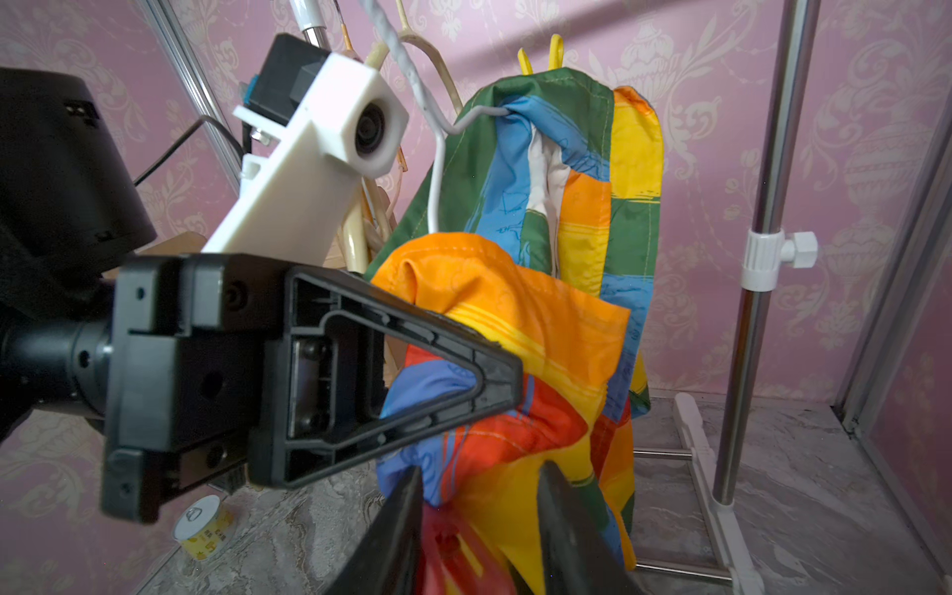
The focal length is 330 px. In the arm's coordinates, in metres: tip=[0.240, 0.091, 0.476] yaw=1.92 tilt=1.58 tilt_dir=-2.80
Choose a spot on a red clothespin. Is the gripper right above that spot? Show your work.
Red clothespin: pixel (453, 547)
Where the gripper would land: (490, 520)
Error right in the image ~ -0.011 m
Error up in the image ~ -0.007 m
Image right, in the arm's axes = (cos(yaw), sin(yaw)) = (cos(1.92), sin(1.92)) = (-0.342, 0.940)
Image up, in the arm's axes = (-sin(yaw), cos(yaw)) = (-0.940, -0.342)
Move = error right * image right + error up * image up = -0.011 * (-0.342, 0.940) + (-0.007) * (-0.940, -0.342) = (0.010, -0.008) m
Target = tip + move = (0.240, 0.091) + (0.010, -0.008) = (0.250, 0.083) m
Length of the move = sqrt(0.010**2 + (-0.008)**2) = 0.013 m
Lined up (within 0.02 m)? 0.013 < 0.02, so yes
